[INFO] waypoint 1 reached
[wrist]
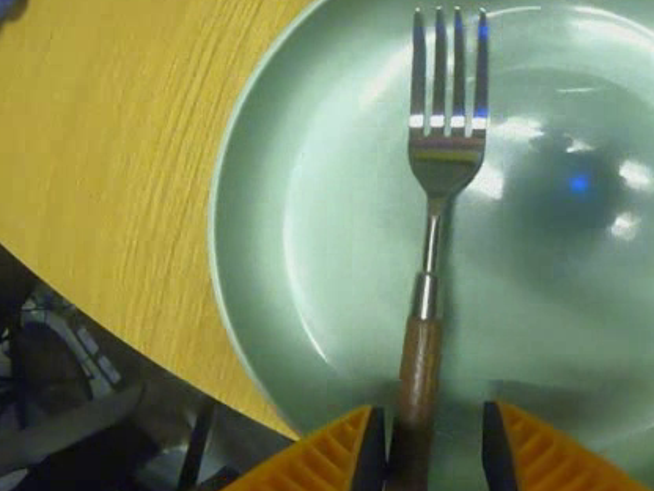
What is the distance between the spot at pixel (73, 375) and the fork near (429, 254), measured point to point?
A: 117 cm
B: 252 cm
A
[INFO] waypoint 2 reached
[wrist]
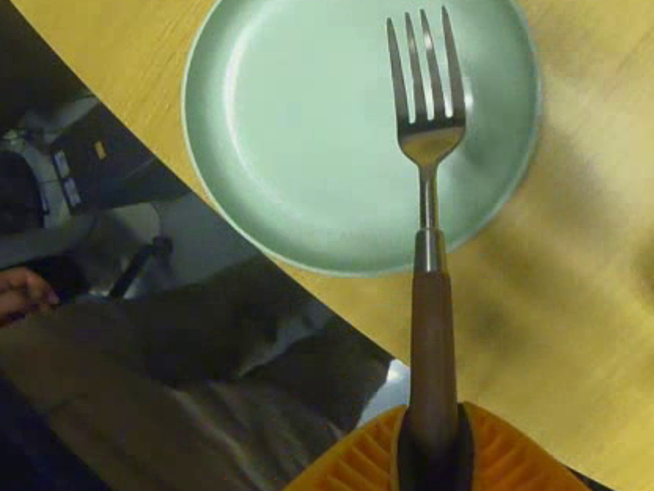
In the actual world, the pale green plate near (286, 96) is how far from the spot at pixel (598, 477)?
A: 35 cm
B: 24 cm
A
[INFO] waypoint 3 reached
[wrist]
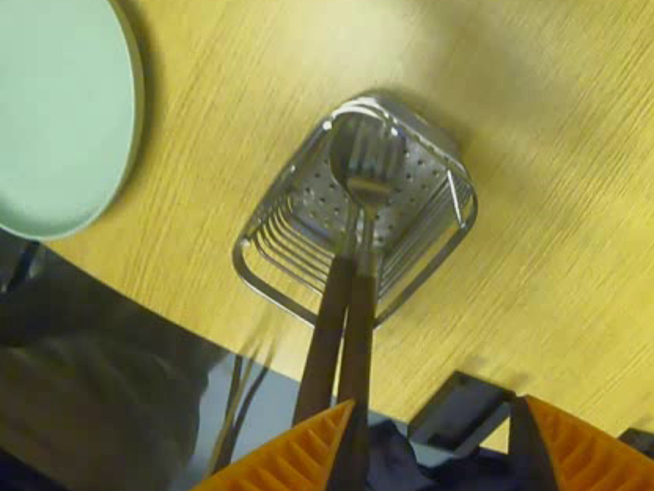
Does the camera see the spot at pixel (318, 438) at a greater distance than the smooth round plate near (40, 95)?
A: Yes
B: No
B
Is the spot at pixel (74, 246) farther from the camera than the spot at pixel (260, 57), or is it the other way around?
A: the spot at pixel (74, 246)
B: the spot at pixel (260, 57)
A
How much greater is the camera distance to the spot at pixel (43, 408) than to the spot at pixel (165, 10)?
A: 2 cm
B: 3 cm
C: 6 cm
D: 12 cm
D
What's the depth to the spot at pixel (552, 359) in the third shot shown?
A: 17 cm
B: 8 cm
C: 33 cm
C
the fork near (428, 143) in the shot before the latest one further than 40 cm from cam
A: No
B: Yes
A
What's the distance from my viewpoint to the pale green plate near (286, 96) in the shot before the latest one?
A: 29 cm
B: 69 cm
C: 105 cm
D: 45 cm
A
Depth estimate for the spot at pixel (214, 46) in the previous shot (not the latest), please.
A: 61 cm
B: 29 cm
B
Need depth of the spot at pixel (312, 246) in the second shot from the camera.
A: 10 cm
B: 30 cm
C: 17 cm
B
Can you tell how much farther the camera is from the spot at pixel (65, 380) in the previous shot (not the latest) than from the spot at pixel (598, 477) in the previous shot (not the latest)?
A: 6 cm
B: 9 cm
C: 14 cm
A
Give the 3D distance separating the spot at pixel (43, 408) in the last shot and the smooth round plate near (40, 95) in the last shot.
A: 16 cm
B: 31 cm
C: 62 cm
B
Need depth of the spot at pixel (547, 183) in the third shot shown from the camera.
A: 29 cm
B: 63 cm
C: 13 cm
A
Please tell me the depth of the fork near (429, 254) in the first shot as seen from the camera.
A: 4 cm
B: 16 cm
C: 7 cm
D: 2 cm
B
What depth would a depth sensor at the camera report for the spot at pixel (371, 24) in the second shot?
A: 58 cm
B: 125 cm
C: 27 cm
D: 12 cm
C
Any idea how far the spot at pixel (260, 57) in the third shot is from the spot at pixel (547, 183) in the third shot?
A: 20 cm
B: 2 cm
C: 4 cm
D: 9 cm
A
